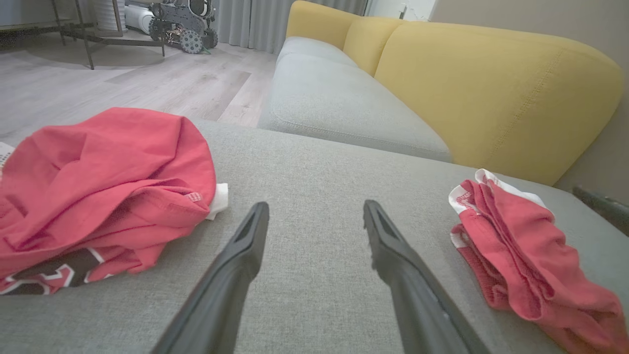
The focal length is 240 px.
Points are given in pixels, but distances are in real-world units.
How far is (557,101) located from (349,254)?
2.268 ft

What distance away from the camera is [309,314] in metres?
0.18

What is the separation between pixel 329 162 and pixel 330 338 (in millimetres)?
251

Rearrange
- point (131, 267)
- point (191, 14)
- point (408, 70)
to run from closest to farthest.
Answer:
point (131, 267)
point (408, 70)
point (191, 14)

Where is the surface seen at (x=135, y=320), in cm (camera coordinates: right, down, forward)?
(-12.0, 8.9, 15.5)

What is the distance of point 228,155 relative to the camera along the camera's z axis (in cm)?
32.9

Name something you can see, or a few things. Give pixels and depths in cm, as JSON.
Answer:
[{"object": "smooth yellow backrest", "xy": [491, 83], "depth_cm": 65.4}]

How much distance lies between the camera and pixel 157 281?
177mm

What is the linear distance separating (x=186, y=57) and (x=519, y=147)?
2527 millimetres

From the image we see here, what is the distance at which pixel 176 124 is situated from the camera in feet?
0.70

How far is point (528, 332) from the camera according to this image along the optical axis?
0.679ft

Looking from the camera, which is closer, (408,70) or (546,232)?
(546,232)

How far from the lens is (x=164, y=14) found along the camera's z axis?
7.395 ft

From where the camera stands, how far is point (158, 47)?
2.21 meters

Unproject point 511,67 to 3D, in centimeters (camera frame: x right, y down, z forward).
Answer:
(51.7, -31.8, 60.9)

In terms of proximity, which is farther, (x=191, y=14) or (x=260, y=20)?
(x=260, y=20)

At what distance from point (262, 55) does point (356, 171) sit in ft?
10.27

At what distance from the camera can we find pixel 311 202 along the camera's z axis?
28.0cm
